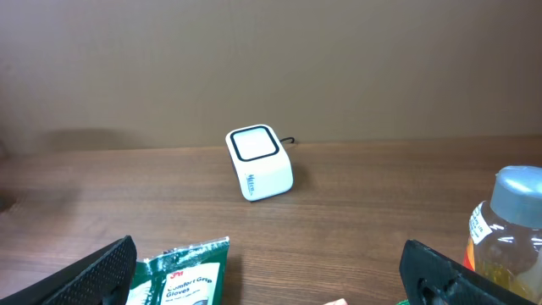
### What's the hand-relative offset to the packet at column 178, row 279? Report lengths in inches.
4 in to the left, 7 in down and 5 in forward from the fingertips.

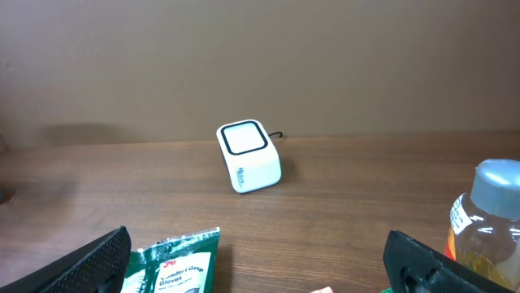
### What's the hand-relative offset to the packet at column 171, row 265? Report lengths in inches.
4 in to the left, 7 in down and 6 in forward from the fingertips.

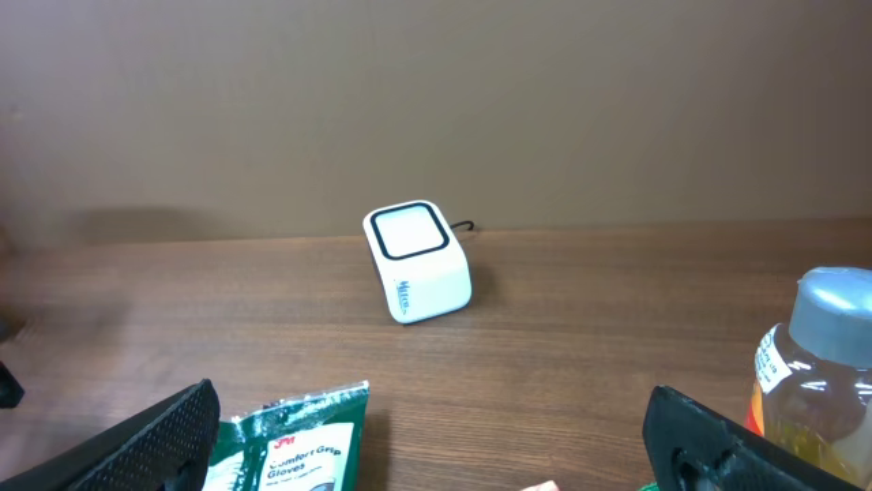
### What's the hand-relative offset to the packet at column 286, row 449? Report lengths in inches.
4 in to the left, 7 in down and 5 in forward from the fingertips.

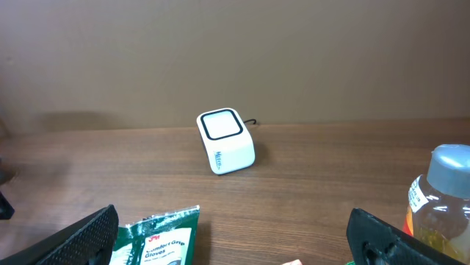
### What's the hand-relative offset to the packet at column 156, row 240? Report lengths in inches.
4 in to the left, 7 in down and 6 in forward from the fingertips.

